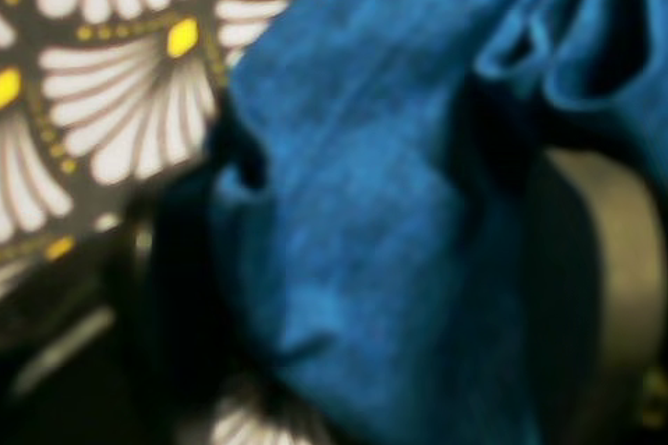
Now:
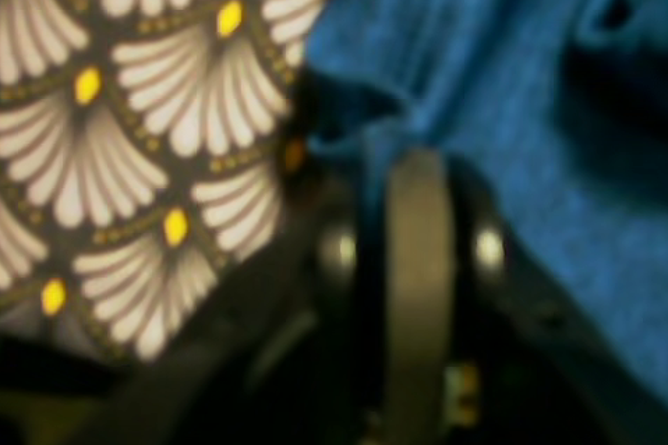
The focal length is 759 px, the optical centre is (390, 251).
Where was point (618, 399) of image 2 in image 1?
on the gripper
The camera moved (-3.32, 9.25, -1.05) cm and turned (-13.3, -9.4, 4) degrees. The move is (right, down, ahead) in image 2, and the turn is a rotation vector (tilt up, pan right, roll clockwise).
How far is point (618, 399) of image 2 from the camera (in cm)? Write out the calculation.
Match in image 1: it moves with the camera, so can't triangulate
Depth ≈ 7.4 cm
